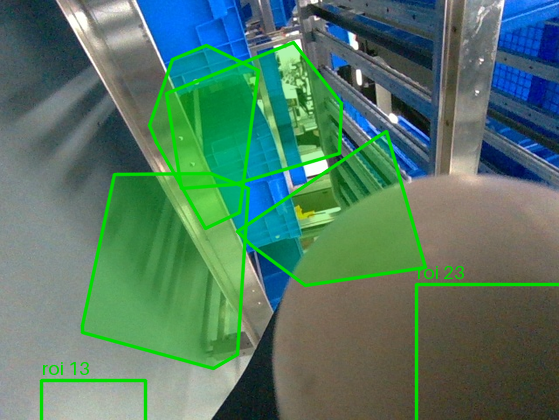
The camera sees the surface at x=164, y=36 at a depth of 625 millimeters.
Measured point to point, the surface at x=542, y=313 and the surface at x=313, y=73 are 1339 millimeters apart.
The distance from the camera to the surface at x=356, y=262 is 77 millimeters.
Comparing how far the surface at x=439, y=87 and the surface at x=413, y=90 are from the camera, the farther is the surface at x=413, y=90.
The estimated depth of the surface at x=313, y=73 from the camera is 1282 millimeters.
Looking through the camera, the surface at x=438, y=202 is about 78 millimeters away.
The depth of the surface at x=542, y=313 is 61 millimeters.
